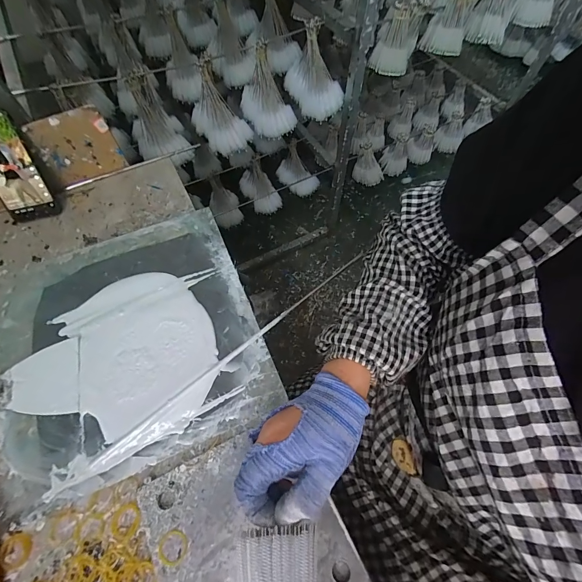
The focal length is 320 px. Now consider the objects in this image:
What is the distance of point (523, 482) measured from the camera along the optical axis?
21.8 centimetres

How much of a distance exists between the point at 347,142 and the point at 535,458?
0.925 metres

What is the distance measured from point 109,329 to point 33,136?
0.329 metres

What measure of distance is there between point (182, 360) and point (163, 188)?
325 mm

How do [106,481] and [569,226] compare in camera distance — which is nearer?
[569,226]

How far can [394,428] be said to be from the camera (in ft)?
1.375

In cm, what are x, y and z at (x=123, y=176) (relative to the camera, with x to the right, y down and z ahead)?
(-30.3, -20.7, 58.5)

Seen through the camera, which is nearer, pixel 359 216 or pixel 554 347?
pixel 554 347

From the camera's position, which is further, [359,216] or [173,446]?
[359,216]

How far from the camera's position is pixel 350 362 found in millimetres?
307

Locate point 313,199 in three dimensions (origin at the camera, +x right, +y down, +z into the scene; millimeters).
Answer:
(102, -409, 1443)

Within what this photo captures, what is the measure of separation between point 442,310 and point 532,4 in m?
1.080

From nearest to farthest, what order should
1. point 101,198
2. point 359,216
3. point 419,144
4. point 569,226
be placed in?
point 569,226 → point 101,198 → point 419,144 → point 359,216

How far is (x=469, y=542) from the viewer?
0.355 metres

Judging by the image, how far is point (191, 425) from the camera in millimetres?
392

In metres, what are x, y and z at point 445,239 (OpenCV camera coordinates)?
(0.160, -0.053, 0.334)

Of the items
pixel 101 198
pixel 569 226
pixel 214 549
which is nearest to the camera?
pixel 569 226

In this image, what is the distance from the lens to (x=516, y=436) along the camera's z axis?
21.9 centimetres

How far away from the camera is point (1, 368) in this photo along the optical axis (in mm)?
426

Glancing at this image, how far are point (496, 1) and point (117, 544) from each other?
1321 millimetres

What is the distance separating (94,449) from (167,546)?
0.137 m

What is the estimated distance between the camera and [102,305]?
46.2 centimetres

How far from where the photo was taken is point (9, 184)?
0.503 meters
